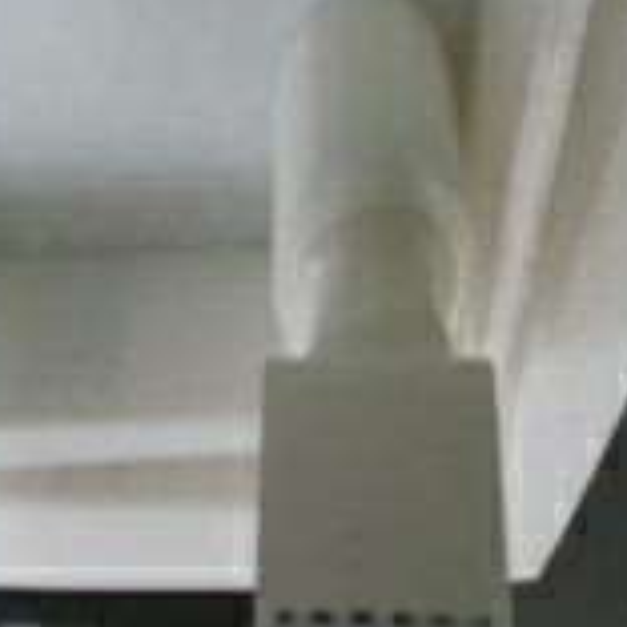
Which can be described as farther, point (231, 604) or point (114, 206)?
point (231, 604)

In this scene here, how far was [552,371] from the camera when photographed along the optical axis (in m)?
0.115

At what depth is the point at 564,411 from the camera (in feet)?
0.394

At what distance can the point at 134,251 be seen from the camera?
0.132m

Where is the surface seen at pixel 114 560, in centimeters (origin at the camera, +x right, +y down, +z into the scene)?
(-4.2, 3.0, 13.6)

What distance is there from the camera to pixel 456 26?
11.1cm

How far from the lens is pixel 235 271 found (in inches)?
5.11

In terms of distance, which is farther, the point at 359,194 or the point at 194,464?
the point at 194,464

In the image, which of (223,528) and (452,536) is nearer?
(452,536)

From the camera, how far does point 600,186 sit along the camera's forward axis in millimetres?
95

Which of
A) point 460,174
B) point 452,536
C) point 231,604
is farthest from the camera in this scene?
point 231,604

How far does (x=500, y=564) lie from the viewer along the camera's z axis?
0.076 metres

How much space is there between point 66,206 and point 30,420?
0.080ft

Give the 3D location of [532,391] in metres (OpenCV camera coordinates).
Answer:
(0.041, 0.008, 0.118)

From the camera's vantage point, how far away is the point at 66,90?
0.115 m

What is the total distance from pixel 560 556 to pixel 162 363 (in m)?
0.144

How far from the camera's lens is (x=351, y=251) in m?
0.093

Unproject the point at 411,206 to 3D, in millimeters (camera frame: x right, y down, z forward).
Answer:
(15, -9, 94)

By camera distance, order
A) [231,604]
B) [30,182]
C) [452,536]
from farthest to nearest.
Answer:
[231,604] > [30,182] > [452,536]

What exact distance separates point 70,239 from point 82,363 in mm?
17

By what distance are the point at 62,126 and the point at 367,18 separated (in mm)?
57

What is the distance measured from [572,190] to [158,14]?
70mm
